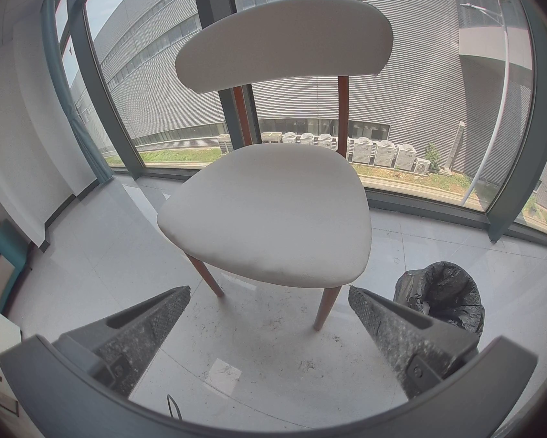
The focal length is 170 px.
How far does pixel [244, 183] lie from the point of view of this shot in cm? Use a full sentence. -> The distance between the lens and pixel [244, 183] is 31.3 cm.
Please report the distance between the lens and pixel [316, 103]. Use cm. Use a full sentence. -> The range from the camera to pixel [316, 103] is 61.0 cm.
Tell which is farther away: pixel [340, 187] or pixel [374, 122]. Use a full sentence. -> Of the pair pixel [340, 187] and pixel [374, 122], the one farther out is pixel [374, 122].
